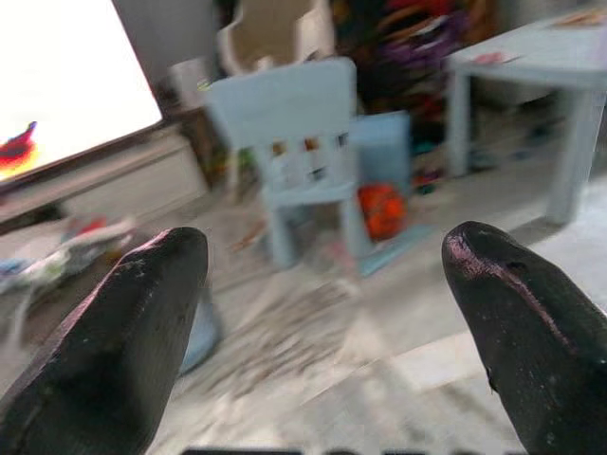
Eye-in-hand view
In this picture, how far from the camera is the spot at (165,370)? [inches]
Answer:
3.0 inches
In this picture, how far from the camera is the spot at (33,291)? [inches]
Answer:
40.9 inches
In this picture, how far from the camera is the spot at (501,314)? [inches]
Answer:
2.9 inches
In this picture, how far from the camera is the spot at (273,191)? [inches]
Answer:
43.7 inches
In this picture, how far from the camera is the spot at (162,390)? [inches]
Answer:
3.0 inches
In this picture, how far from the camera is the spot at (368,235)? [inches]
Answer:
47.0 inches
